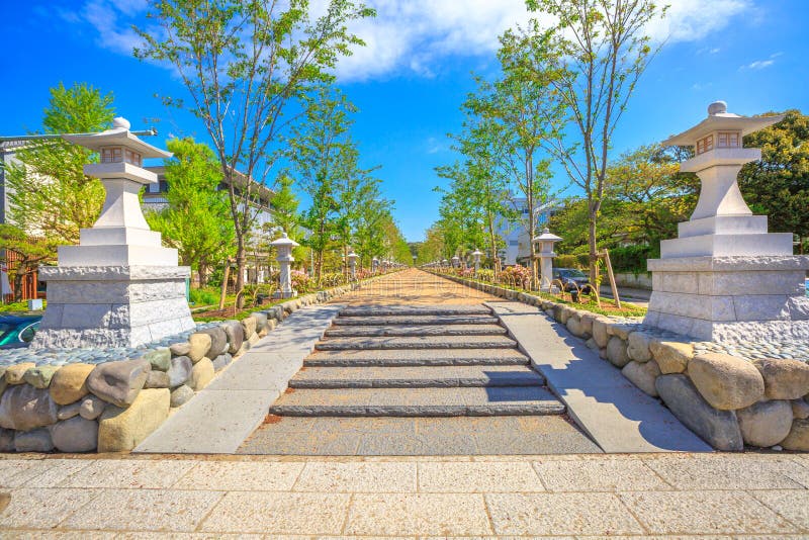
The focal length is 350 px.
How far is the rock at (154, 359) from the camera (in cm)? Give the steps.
Endpoints: (140, 357), (171, 357)
Actual size ≈ 34.3 cm
Size in the image = 171 − 140 = 31 px
Distance from the camera = focal length × actual size ÷ size in the image = 350 × 34.3 ÷ 31 = 387.3 cm
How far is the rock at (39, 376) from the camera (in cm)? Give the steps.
Endpoints: (25, 380), (59, 367)
Actual size ≈ 36.4 cm
Size in the image = √((59 − 25)² + (380 − 367)²) = 36 px
Distance from the camera = focal length × actual size ÷ size in the image = 350 × 36.4 ÷ 36 = 353.9 cm
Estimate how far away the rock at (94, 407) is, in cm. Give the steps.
Endpoints: (80, 402), (101, 414)
Actual size ≈ 24.2 cm
Size in the image = √((101 − 80)² + (414 − 402)²) = 24 px
Distance from the camera = focal length × actual size ÷ size in the image = 350 × 24.2 ÷ 24 = 352.9 cm
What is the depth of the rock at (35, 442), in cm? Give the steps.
Endpoints: (13, 441), (52, 441)
Actual size ≈ 38.9 cm
Size in the image = 52 − 13 = 39 px
Distance from the camera = focal length × actual size ÷ size in the image = 350 × 38.9 ÷ 39 = 349.1 cm
